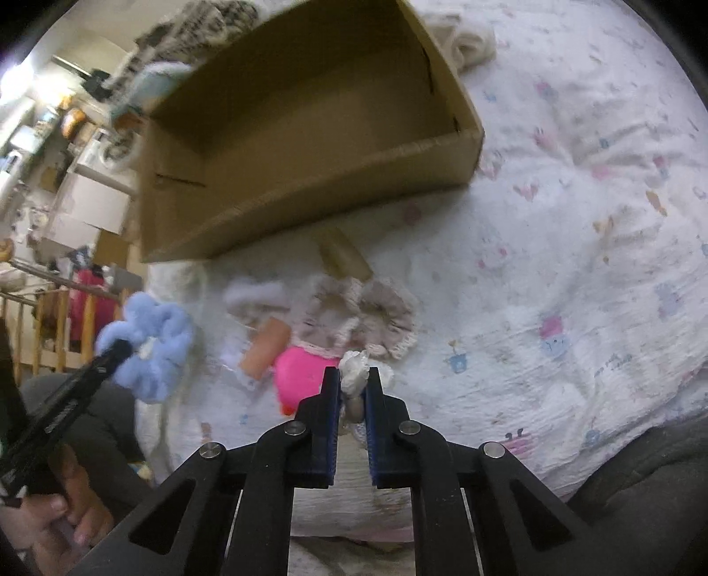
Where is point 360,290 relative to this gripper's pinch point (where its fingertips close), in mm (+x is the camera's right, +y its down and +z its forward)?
(4, -47, 40)

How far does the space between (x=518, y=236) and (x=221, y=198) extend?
0.30 m

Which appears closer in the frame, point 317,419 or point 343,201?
point 317,419

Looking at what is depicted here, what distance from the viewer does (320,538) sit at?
0.17m

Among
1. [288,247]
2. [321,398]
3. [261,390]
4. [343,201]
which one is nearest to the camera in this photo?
[321,398]

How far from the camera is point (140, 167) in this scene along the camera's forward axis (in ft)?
0.62

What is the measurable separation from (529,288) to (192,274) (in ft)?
1.04

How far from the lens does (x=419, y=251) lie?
17.8cm

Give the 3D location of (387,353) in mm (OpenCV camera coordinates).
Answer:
(22, 28, 166)

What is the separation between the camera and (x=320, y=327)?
0.583ft

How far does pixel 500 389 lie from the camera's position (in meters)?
0.13

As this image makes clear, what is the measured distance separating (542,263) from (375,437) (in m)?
0.14

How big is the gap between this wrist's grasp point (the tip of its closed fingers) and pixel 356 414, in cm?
2.2

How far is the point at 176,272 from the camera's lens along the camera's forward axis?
28.7 centimetres

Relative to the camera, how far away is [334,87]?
0.691 ft

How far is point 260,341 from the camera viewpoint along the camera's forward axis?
0.678 feet

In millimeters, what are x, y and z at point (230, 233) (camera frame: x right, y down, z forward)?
(-94, -57, 192)

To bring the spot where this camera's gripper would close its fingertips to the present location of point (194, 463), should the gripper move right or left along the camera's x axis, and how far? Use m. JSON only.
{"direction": "left", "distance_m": 0.043}

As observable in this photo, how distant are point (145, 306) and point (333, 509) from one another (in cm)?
21.5

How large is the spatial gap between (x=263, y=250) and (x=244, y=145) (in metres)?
0.14

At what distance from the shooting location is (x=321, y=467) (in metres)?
0.06

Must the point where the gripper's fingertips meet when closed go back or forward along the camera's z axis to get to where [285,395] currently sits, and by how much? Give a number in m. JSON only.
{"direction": "forward", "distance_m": 0.030}

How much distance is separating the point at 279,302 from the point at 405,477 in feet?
0.57

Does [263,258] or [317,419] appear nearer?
[317,419]

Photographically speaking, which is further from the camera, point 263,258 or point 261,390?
point 263,258

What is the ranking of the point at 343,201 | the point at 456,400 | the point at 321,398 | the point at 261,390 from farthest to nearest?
the point at 261,390 > the point at 343,201 > the point at 456,400 > the point at 321,398

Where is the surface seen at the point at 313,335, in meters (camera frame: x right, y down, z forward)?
(-0.025, 0.018, 0.176)
